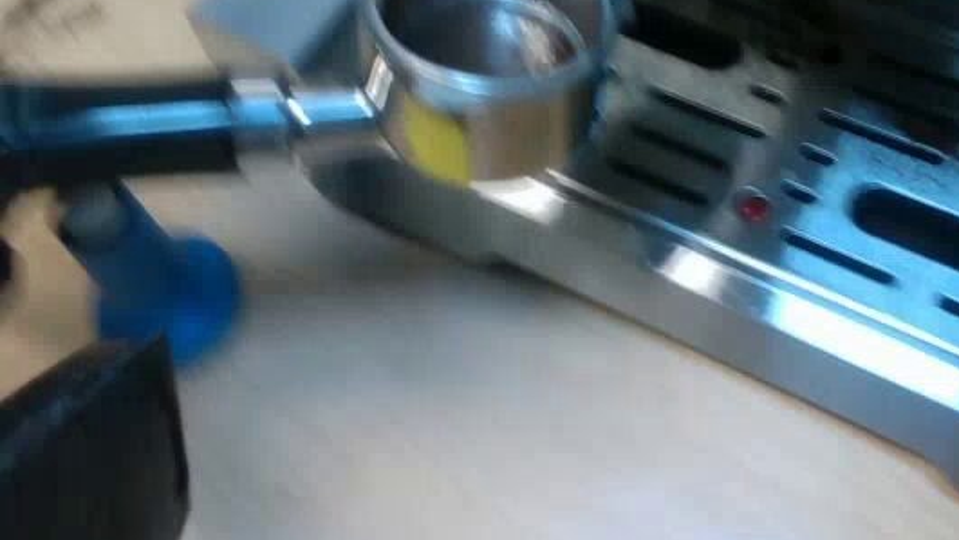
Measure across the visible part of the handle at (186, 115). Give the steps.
Actual span ≈ 2.1 cm
Edges: (186, 81), (188, 173)
Span in the image = √((188 - 186)² + (173 - 81)²) = 92 px
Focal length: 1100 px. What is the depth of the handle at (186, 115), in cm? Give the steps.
Depth = focal length × actual span / span in the image = 1100 × 2.1 / 92 = 25.1 cm
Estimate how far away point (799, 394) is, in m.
0.357
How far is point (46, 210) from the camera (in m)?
0.423
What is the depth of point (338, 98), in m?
0.259
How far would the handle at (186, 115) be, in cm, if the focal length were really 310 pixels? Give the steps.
Depth = focal length × actual span / span in the image = 310 × 2.1 / 92 = 7.1 cm
